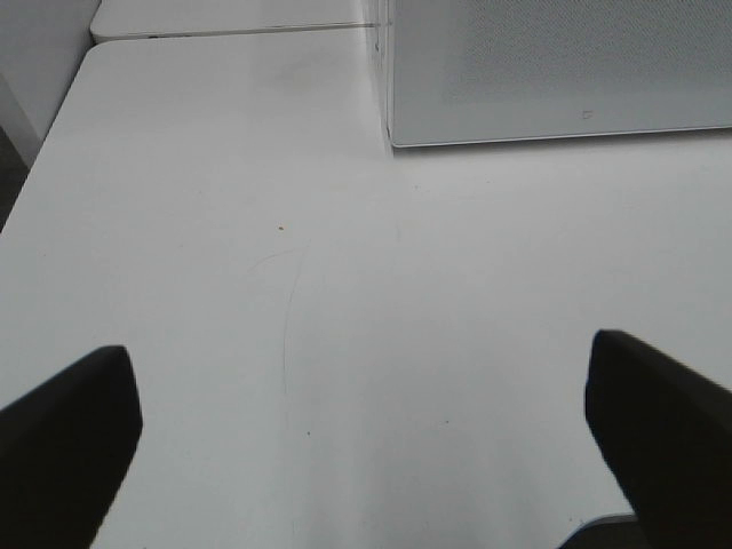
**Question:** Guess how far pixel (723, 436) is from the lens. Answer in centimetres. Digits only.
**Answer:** 8.1

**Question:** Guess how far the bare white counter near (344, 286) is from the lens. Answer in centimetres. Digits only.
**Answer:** 44.3

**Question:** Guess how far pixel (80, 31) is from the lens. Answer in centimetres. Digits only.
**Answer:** 68.8

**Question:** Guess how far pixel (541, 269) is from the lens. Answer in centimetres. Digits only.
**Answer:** 44.5

